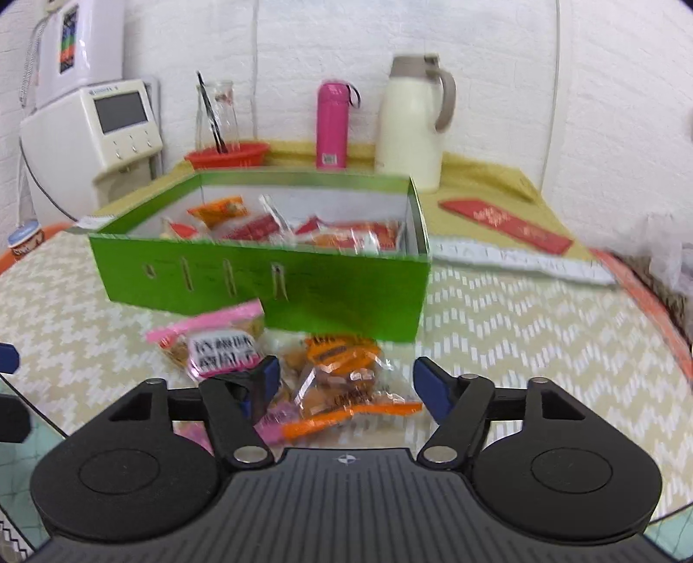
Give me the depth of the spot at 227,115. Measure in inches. Along the camera's viewing axis, the spot at 227,115 is 21.9 in out.
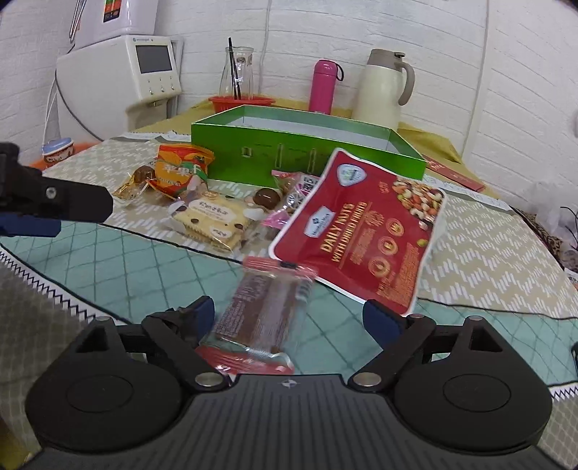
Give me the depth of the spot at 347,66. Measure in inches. Along the camera's viewing axis, the spot at 347,66 is 25.8 in out.
